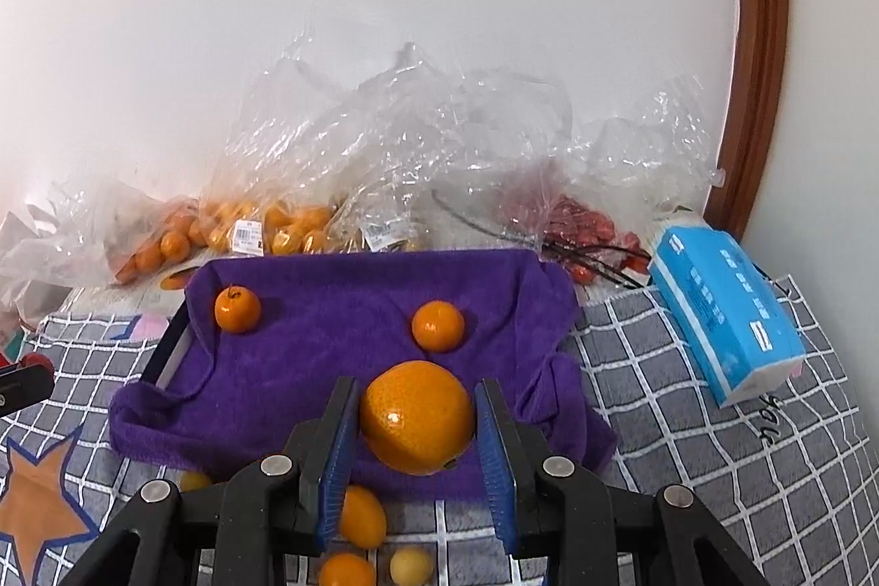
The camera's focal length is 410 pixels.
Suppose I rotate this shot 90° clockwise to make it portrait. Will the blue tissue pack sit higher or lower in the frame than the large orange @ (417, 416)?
Lower
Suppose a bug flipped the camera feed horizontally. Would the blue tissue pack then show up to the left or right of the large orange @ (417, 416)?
Left
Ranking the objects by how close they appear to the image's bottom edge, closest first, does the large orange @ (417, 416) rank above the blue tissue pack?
Yes
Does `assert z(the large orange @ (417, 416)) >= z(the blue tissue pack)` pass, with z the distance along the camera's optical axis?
No
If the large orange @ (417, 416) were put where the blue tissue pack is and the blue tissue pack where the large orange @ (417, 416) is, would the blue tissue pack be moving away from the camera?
No
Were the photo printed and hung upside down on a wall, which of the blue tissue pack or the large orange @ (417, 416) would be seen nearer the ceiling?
The large orange
